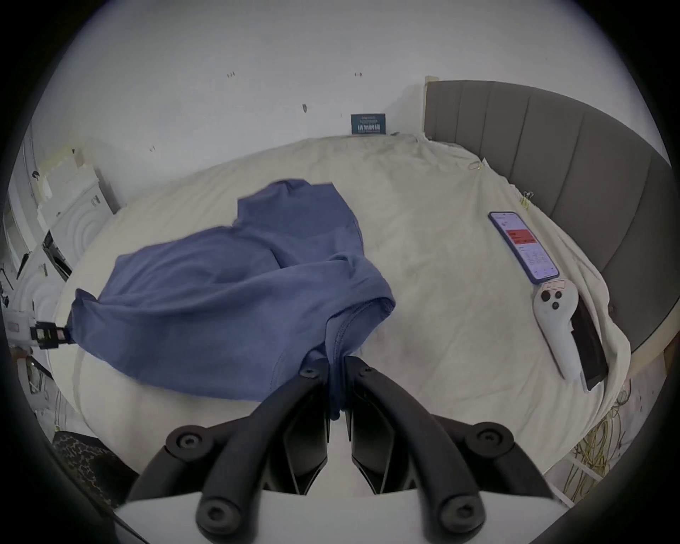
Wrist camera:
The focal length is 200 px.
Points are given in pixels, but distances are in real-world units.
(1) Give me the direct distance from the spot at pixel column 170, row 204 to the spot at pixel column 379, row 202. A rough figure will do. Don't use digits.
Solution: Seventy centimetres.
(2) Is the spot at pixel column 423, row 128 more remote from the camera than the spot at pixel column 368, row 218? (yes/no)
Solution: Yes.
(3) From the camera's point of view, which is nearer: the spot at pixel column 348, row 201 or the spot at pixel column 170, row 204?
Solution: The spot at pixel column 348, row 201.
